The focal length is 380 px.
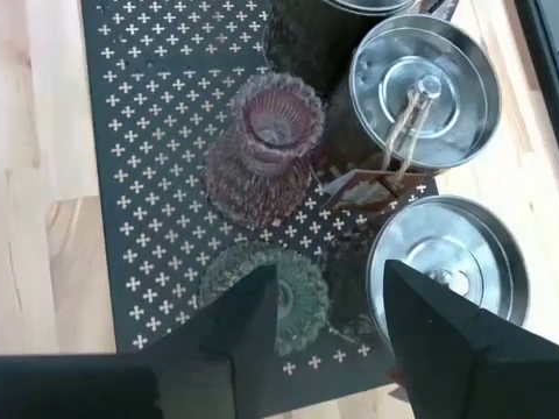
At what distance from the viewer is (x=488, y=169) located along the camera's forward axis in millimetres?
427

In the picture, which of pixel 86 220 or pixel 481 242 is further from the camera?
pixel 86 220

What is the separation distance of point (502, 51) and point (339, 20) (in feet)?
1.29

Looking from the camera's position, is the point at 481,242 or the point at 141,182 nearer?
the point at 481,242

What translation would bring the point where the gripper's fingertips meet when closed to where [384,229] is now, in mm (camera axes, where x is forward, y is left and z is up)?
(44, -27, 11)

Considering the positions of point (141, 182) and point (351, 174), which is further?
point (141, 182)

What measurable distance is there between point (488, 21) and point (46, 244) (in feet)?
1.84

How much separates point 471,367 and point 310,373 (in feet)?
0.59

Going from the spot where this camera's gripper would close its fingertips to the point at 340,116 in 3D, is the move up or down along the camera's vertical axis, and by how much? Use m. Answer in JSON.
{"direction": "up", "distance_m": 0.062}

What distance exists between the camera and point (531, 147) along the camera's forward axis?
44.2 cm

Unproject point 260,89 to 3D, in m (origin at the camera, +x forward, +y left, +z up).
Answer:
(0.159, 0.008, 0.051)

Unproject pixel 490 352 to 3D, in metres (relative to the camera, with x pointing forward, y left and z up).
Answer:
(0.056, -0.033, -0.022)

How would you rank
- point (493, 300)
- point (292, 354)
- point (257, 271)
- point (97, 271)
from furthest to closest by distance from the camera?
point (97, 271) > point (292, 354) > point (493, 300) > point (257, 271)

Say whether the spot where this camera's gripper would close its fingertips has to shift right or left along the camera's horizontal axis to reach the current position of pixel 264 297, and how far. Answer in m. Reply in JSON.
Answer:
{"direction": "left", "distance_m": 0.019}

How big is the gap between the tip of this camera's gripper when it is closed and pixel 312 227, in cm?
13.4

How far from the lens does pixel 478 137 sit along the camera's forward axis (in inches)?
6.73

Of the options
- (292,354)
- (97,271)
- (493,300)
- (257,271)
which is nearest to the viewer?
(257,271)

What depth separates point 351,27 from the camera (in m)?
0.18

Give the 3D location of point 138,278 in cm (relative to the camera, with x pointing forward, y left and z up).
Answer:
(21.9, 8.1, -4.0)

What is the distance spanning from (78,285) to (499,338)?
0.35m

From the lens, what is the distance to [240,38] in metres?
0.26

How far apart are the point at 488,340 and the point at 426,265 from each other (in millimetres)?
104

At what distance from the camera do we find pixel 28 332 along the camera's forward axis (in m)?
0.33

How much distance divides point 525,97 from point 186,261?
0.46 meters

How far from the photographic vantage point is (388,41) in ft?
0.57

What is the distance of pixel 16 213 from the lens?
34.3 cm

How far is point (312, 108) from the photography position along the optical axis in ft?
0.53
